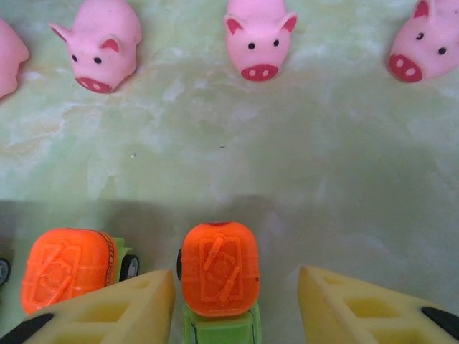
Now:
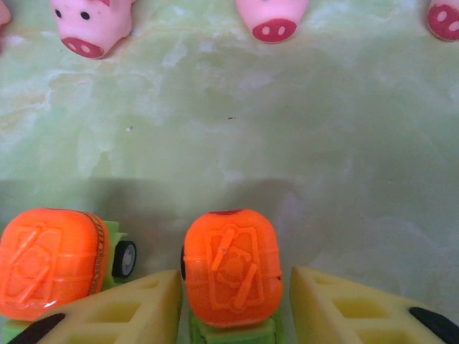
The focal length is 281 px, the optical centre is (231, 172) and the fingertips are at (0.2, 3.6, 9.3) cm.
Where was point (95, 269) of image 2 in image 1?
[107, 279]
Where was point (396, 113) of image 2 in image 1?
[363, 143]
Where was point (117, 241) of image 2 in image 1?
[123, 255]
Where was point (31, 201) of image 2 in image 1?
[46, 220]
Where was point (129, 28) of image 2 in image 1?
[134, 67]
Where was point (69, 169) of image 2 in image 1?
[79, 191]
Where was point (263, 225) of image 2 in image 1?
[246, 235]
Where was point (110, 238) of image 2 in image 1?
[118, 252]
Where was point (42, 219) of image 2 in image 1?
[64, 237]
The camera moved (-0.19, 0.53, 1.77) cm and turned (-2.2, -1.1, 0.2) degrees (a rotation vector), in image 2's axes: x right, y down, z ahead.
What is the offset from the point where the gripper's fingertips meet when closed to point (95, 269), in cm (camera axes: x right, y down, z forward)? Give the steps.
Match in image 1: (107, 279)
Lens distortion: small
Without the rotation = (107, 279) rotated by (2.2, 1.1, -0.2) degrees = (115, 266)
Parallax in x = 115 - 95 = 20 px
Pixels from centre = 115 - 231 = -116 px
Depth = (focal length * move right - pixels from centre * move ahead) / parallax = (281 * (-0.19) - (-116) * 1.77) / 20 = (-53.39 - (-205.32)) / 20 = 151.93 / 20 = 7.6 cm
Right of the camera = (x - centre x) * depth / focal length = (95 - 231) * 7.6 / 281 = -3.7 cm
Down from the camera = (y - centre y) * depth / focal length = (269 - 172) * 7.6 / 281 = 2.6 cm
Offset = (right, down, depth) - fingertips = (-3.7, 2.6, 7.6) - (0.2, 3.6, 9.3) = (-3.9, -1.0, -1.7) cm
Is that point where the fingertips would close? maybe
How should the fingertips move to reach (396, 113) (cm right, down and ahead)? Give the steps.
Match in image 1: (363, 143)
Lens distortion: small
Without the rotation = (363, 143) rotated by (2.2, 1.1, -0.2) degrees = (370, 131)
Parallax in x = 370 - 396 = -26 px
Pixels from centre = 370 - 231 = 139 px
Depth = (focal length * move right - pixels from centre * move ahead) / parallax = (281 * (-0.19) - 139 * 1.77) / (-26) = (-53.39 - 246.03) / (-26) = -299.42 / (-26) = 11.5 cm
Right of the camera = (x - centre x) * depth / focal length = (396 - 231) * 11.5 / 281 = 6.8 cm
Down from the camera = (y - centre y) * depth / focal length = (113 - 172) * 11.5 / 281 = -2.4 cm
Offset = (right, down, depth) - fingertips = (6.8, -2.4, 11.5) - (0.2, 3.6, 9.3) = (6.6, -6.0, 2.2) cm
Is that point where the fingertips would close? no
